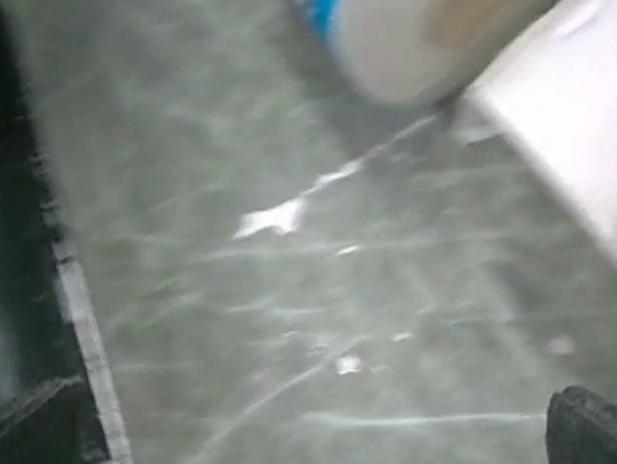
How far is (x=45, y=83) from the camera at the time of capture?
1.611 feet

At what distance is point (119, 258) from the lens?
43.4 cm

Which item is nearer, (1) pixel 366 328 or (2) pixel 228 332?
(1) pixel 366 328

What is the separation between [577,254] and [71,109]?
30.5 cm

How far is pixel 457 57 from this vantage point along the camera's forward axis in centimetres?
31.9

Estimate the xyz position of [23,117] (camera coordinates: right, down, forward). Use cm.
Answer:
(-17.2, -6.8, 49.2)

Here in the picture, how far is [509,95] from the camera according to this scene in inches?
9.34

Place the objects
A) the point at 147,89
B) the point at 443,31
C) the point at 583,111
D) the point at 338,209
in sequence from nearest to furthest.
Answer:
the point at 583,111, the point at 443,31, the point at 338,209, the point at 147,89

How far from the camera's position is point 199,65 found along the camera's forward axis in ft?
1.420

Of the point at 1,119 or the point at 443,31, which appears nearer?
the point at 443,31

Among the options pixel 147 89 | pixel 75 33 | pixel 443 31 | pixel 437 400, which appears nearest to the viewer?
pixel 443 31

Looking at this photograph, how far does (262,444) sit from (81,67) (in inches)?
9.88

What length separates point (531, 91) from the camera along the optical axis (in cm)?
23.3

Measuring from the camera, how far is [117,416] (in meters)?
0.413

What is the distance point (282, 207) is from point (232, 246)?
3.3cm

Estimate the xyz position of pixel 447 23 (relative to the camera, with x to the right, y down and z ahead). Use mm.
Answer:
(52, -77, 300)

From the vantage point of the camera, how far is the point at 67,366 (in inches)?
17.11

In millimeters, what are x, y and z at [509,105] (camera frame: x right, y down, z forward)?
(60, -37, 236)

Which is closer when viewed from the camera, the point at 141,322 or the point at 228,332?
the point at 228,332

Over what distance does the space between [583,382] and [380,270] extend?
101 mm

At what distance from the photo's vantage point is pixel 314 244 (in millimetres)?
375

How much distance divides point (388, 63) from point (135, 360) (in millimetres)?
209

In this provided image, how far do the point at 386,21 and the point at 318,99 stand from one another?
0.108m
